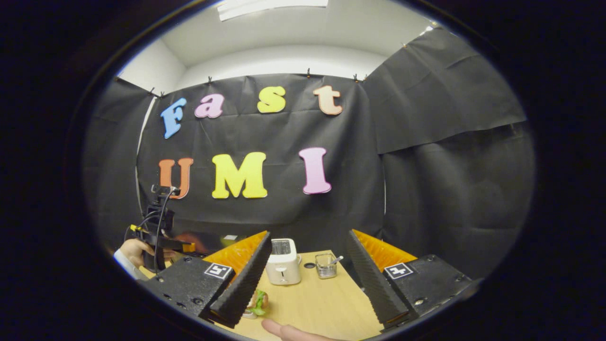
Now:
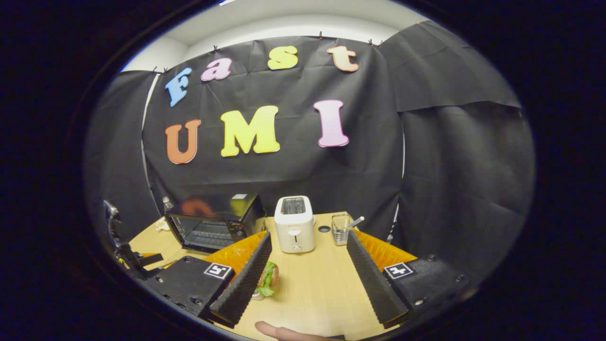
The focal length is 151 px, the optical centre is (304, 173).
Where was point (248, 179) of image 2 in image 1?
[238, 220]
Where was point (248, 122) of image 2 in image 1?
[237, 167]
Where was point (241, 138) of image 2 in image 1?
[231, 182]
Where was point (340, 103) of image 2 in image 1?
[323, 150]
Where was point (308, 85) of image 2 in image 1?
[294, 131]
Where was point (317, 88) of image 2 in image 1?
[303, 134]
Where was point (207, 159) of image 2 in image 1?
[198, 198]
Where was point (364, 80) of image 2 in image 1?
[347, 123]
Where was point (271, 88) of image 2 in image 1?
[259, 133]
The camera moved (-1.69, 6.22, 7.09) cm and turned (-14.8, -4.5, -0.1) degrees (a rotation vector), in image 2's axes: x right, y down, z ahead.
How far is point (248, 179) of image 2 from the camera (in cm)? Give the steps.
In image 1: (238, 220)
Lens distortion: too large to triangulate
Depth by eye ≈ 80.8 cm
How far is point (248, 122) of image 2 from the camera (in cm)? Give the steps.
In image 1: (237, 167)
Lens distortion: too large to triangulate
Depth by eye ≈ 76.5 cm
